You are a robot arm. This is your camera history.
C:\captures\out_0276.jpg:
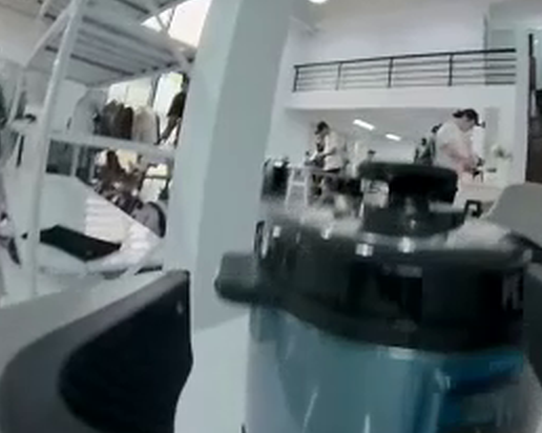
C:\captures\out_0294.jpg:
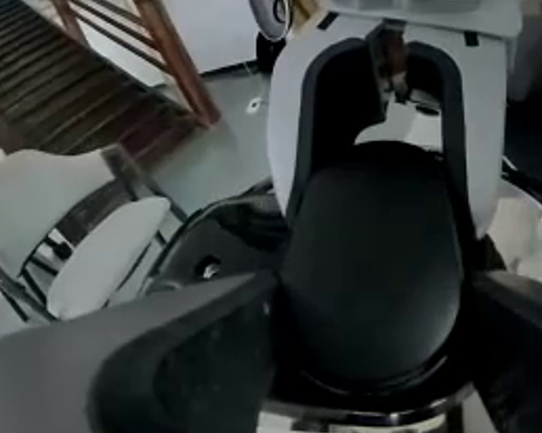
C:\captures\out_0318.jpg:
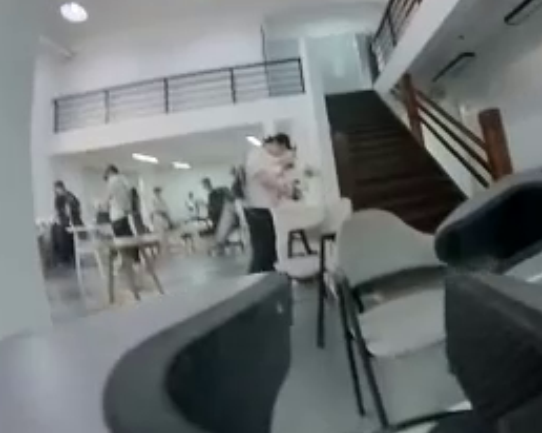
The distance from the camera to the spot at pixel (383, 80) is five thousand twenty-three millimetres.
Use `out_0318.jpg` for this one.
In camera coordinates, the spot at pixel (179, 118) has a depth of six thousand one hundred eleven millimetres.
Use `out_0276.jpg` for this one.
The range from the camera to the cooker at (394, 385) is one hundred sixty-four millimetres.
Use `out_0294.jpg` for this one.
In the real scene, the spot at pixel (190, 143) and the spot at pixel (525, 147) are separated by two thousand three hundred ninety millimetres, point to point.
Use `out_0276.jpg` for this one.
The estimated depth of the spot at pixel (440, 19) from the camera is five thousand one hundred thirty-five millimetres.
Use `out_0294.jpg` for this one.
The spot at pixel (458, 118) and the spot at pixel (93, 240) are one thousand one hundred twenty-one millimetres apart.
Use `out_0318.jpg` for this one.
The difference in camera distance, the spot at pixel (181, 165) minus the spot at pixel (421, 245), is five thousand six hundred thirty-eight millimetres.
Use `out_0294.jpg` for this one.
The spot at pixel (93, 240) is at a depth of one thousand twenty-four millimetres.
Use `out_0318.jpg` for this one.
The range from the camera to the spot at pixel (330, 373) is one thousand six hundred thirty-seven millimetres.
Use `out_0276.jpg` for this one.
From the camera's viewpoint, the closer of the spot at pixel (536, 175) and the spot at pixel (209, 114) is the spot at pixel (209, 114).
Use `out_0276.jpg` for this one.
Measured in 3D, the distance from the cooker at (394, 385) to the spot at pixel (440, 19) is seven thousand three hundred eighteen millimetres.
